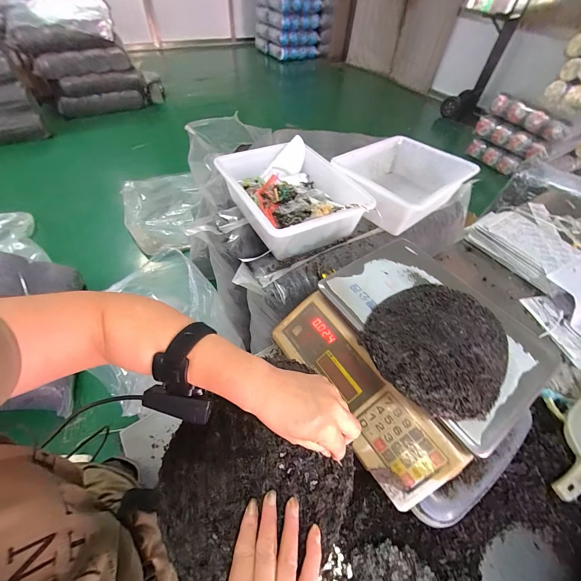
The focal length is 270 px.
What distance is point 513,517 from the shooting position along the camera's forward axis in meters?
0.501

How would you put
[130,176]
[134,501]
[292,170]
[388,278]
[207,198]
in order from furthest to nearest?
[130,176], [207,198], [292,170], [388,278], [134,501]

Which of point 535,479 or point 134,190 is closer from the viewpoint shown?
point 535,479

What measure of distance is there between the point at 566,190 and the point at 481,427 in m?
1.607

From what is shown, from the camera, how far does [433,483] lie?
0.352 m

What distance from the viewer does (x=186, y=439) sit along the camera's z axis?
297 millimetres

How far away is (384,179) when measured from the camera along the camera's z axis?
0.955 metres

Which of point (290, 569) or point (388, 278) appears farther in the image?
point (388, 278)

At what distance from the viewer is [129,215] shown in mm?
1802

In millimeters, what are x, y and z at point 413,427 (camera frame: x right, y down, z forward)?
(172, 192, 377)

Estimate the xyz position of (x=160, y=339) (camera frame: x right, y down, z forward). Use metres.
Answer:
(-0.127, 0.048, 0.262)

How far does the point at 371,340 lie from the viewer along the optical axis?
0.374 m

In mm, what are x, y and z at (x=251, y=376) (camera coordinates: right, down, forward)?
(-38, 83, 260)

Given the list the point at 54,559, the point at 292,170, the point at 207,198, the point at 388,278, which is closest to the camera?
the point at 54,559

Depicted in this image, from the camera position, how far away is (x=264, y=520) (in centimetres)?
24.6

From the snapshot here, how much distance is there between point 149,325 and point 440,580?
0.608m

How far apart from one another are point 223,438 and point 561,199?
179.4 cm

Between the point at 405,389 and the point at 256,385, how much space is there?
0.195 m

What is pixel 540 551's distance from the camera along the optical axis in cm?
48.4

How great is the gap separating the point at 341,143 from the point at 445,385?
1.462 metres

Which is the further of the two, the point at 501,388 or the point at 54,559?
the point at 501,388

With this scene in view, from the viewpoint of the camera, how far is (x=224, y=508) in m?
0.257

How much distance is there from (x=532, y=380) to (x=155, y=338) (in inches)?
19.81
